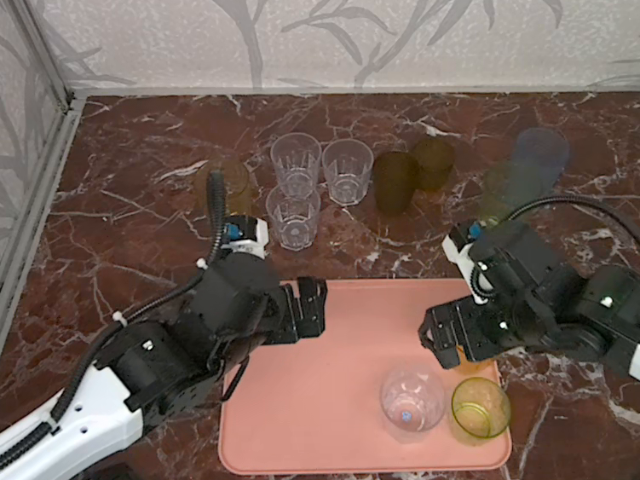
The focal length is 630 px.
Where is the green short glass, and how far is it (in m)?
(481, 408), 0.844 m
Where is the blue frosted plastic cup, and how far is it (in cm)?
(539, 157), 100.7 cm
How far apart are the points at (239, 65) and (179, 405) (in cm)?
79.2
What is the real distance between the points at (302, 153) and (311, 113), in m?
0.14
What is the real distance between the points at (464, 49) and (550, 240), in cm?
40.4
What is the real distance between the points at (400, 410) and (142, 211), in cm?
53.2
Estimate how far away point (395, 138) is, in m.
1.17
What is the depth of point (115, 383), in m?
0.52
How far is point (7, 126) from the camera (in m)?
1.10
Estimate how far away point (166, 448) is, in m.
0.83
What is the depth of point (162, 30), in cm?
117.1
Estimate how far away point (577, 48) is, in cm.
122.2
